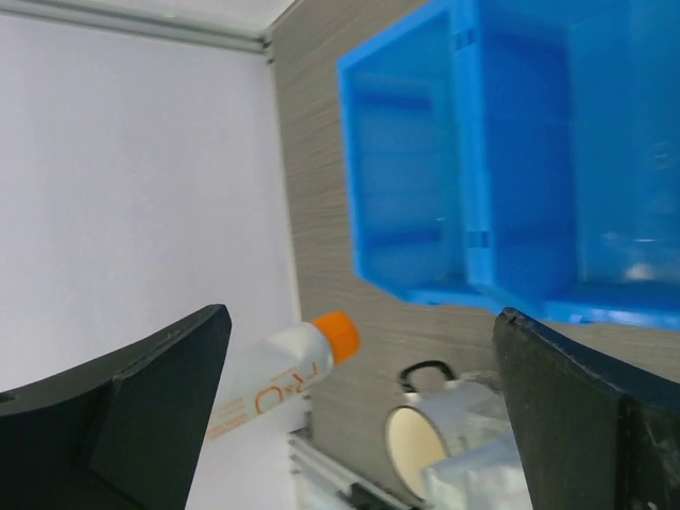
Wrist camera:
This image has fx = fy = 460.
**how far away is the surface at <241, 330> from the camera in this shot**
825 mm

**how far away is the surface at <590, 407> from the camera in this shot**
83 mm

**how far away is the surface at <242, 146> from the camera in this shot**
829 mm

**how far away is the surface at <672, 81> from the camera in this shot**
294 mm

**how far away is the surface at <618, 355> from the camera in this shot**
345 mm

